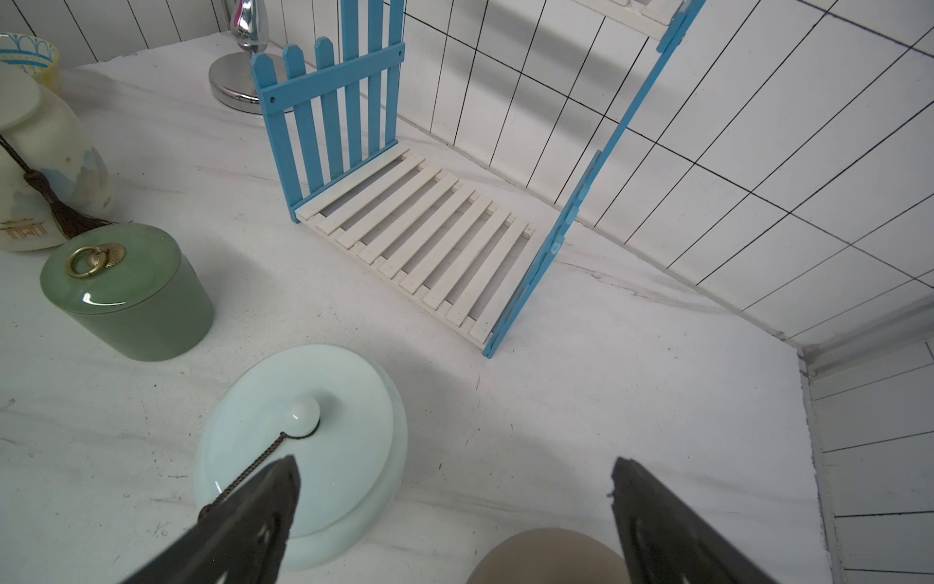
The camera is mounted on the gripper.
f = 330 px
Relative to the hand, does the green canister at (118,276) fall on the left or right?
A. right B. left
B.
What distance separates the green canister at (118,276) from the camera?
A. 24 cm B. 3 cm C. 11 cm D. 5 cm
A.
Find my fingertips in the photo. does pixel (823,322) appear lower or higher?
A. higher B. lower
A.
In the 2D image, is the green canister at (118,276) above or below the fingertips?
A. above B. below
A.
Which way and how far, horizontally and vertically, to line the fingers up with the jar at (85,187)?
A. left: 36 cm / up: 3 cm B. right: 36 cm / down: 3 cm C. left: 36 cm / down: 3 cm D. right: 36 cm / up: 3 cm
A.
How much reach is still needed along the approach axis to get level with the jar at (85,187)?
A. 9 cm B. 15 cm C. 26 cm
C.
